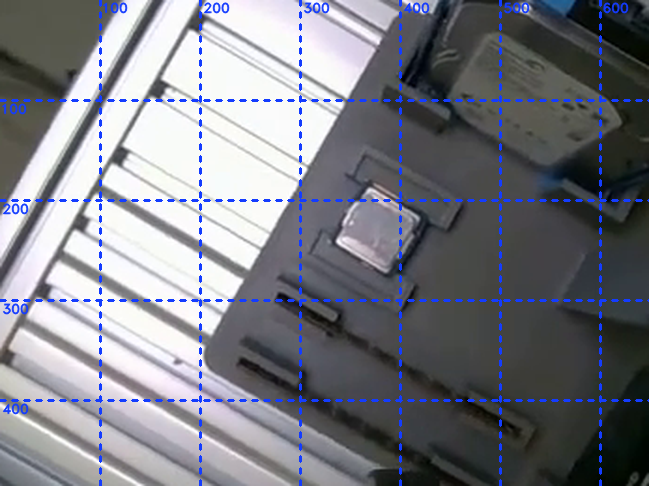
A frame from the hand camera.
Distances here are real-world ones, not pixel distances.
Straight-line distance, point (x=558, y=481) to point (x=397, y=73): 212 millimeters.
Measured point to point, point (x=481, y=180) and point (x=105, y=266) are 196 millimeters apart.
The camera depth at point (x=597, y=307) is 315 millimeters.
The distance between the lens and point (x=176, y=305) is 382 millimeters.
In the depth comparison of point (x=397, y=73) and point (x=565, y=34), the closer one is point (x=565, y=34).
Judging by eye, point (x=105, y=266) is 384 millimeters from the camera.
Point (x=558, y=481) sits 355 millimeters from the camera.
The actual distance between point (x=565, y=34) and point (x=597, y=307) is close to 133 millimeters.
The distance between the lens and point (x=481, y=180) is 371 millimeters.
